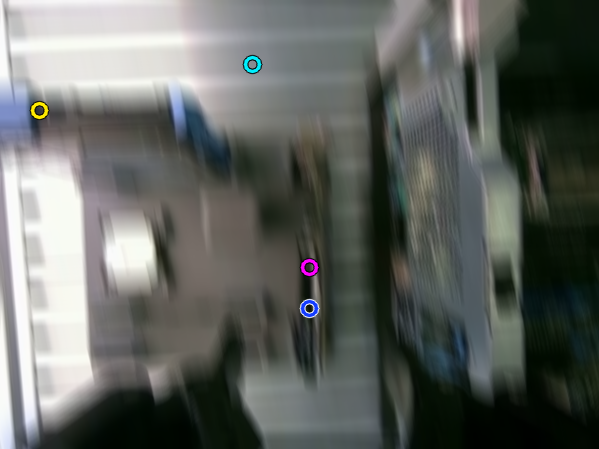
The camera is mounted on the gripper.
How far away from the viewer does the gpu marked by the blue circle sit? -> 0.256 m.
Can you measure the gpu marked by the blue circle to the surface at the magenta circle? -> 0.029 m.
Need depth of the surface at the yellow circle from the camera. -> 0.173 m.
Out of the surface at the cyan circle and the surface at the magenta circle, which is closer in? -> The surface at the magenta circle.
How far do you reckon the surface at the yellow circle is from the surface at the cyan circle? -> 0.199 m.
